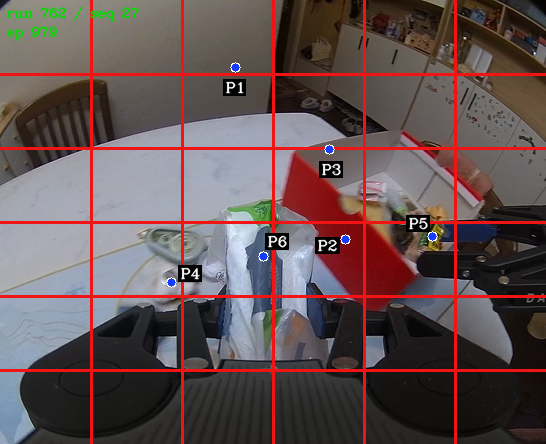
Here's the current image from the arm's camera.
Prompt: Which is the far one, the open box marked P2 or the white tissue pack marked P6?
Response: the open box

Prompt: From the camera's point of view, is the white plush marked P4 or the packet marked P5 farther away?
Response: the white plush

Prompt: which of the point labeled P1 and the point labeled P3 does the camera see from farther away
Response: the point labeled P1

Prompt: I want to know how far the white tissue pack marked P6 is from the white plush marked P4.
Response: 185 millimeters

